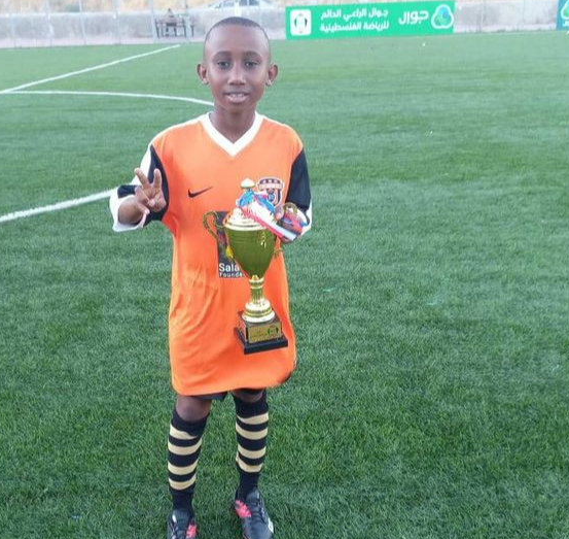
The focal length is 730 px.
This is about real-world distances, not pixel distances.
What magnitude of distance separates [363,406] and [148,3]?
41.9 metres

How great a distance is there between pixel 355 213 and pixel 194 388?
3.67 metres

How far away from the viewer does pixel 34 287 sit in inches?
171

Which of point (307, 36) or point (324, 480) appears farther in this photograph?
point (307, 36)

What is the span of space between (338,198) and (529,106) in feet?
17.7

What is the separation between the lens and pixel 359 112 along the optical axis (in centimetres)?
1018

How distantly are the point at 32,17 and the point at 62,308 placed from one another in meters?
32.4

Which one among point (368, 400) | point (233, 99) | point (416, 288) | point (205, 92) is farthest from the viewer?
point (205, 92)

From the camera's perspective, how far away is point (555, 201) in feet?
19.1

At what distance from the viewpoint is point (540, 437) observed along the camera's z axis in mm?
2890

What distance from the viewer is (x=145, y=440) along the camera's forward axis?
9.52 ft

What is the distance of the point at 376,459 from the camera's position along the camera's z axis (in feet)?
9.11

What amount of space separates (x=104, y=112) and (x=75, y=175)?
4015 millimetres

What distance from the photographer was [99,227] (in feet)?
17.8

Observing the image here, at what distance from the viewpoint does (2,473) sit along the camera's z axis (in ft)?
8.87

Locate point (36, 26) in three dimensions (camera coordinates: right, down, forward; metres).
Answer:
(-11.18, -10.94, 32.81)

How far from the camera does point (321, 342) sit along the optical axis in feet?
12.0

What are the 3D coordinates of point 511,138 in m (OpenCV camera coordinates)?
(2.52, -1.45, 8.15)

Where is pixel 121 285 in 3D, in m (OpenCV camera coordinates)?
(-0.97, 0.10, 4.36)

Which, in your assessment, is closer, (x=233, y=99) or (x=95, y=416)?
(x=233, y=99)

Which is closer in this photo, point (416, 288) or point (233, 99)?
point (233, 99)

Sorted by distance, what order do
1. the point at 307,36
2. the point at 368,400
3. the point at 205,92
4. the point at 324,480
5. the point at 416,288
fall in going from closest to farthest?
the point at 324,480, the point at 368,400, the point at 416,288, the point at 205,92, the point at 307,36

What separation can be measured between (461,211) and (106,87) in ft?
32.7
